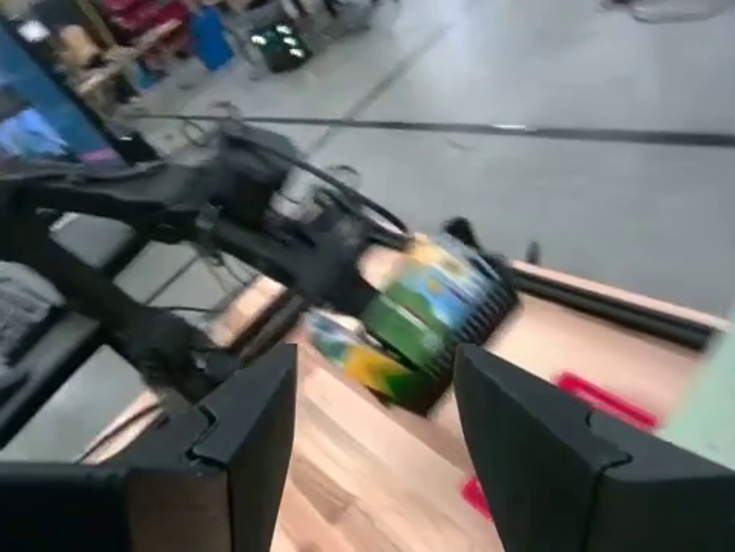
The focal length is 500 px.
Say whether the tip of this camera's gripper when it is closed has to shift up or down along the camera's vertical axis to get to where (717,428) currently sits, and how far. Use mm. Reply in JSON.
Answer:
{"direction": "down", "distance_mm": 76}

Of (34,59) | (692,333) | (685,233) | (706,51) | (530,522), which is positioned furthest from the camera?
(706,51)

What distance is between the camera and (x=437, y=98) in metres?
3.100

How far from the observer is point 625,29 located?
105.92 inches

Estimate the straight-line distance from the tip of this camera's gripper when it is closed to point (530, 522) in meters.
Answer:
0.044

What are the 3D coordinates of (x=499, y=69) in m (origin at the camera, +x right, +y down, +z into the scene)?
(0.778, -1.219, 3.004)

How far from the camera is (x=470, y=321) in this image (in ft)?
1.344

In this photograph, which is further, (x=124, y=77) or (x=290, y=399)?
(x=124, y=77)

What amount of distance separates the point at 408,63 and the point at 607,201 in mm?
2315

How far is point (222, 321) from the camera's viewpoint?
872mm

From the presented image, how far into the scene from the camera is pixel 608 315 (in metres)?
0.560

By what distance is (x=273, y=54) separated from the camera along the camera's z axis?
482.4 cm

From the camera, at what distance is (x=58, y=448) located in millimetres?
2195

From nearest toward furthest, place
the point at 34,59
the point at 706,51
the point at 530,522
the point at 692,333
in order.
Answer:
the point at 530,522, the point at 692,333, the point at 34,59, the point at 706,51

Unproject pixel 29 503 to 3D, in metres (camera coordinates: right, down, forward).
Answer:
(-0.024, 0.016, 0.033)

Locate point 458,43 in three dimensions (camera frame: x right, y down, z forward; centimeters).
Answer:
(63.5, -163.2, 355.0)

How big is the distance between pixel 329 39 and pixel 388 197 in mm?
3198

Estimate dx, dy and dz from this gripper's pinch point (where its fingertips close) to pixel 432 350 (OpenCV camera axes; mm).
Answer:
(49, 40, 293)

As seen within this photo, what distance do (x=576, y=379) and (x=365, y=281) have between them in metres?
0.215

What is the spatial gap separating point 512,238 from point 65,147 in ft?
5.094

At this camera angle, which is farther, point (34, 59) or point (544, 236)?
point (544, 236)

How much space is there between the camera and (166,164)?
474 mm

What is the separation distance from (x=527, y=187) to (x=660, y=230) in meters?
0.576

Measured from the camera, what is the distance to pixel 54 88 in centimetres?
76.7

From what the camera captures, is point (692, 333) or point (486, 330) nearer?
point (486, 330)

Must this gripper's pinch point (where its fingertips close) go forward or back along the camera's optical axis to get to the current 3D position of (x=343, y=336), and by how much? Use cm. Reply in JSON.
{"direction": "forward", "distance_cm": 28.6}

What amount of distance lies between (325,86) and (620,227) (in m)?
3.037
